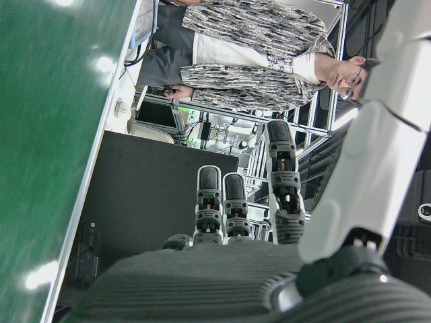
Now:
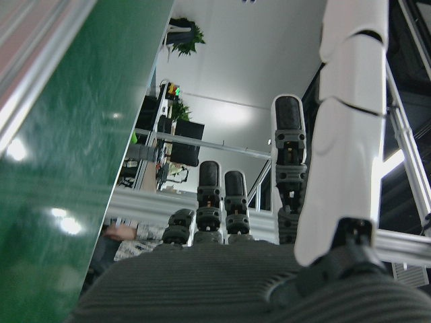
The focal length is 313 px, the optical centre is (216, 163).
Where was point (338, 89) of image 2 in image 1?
moved
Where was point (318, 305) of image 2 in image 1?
on the gripper
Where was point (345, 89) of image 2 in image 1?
moved
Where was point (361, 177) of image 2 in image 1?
moved
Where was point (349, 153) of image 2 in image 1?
moved
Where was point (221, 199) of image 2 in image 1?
moved
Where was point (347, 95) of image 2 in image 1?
moved
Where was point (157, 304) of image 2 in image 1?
on the gripper
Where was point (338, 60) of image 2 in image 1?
moved
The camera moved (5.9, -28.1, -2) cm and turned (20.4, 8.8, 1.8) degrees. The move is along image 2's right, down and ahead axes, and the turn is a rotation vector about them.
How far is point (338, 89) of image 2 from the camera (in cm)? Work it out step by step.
In image 1: it moved, so can't triangulate
Estimated depth ≈ 10.6 cm
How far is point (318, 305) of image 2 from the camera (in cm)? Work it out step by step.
In image 1: it moves with the camera, so can't triangulate
Estimated depth ≈ 7.7 cm
